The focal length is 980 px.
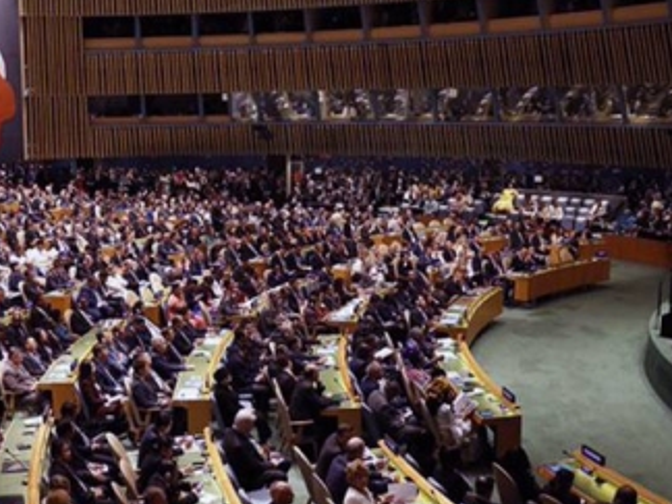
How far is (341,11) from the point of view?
25.5 meters

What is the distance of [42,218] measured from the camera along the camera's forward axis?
20.4m

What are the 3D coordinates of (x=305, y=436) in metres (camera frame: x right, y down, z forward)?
(-0.29, 1.77, 9.45)

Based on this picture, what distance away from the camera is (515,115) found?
23775mm

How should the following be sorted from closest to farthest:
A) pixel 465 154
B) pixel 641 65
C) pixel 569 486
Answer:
pixel 569 486 → pixel 641 65 → pixel 465 154

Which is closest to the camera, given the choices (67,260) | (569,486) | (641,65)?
(569,486)

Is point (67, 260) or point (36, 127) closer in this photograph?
point (67, 260)

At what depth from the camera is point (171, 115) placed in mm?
27891

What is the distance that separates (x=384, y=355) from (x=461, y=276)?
5481 millimetres

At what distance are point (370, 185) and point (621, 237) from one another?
705 cm

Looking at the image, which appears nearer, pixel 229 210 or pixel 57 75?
pixel 229 210

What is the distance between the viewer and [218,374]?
384 inches

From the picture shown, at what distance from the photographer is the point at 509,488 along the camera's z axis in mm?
7400

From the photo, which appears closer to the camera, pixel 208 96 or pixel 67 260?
pixel 67 260

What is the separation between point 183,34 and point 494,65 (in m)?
8.86

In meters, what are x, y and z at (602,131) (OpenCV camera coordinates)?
(5.77, -2.62, 21.96)

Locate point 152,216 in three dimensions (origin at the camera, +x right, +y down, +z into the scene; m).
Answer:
(-3.98, -0.76, 21.05)

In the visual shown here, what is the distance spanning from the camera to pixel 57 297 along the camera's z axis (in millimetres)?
13936

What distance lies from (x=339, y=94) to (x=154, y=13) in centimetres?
547

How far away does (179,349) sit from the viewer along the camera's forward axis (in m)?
11.8

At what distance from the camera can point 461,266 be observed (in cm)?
1639

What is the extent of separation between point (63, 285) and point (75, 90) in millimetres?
14052

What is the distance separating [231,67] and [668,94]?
37.5 feet
